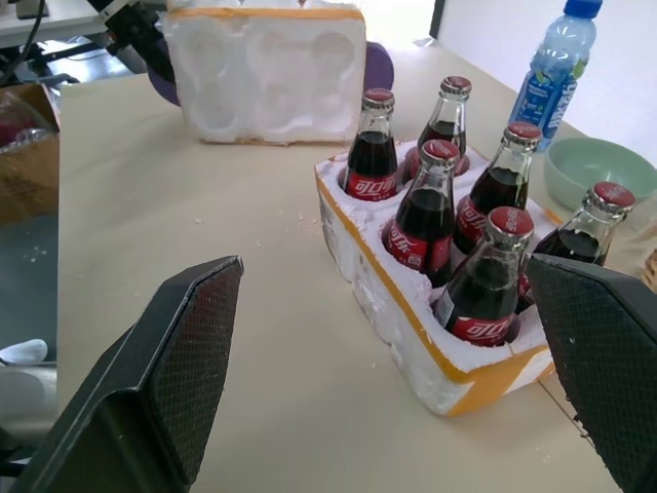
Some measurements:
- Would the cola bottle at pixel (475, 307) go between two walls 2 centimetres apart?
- no
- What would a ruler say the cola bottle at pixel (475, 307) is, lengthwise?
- 9.4 centimetres
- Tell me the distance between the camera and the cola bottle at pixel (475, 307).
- 26.7 centimetres
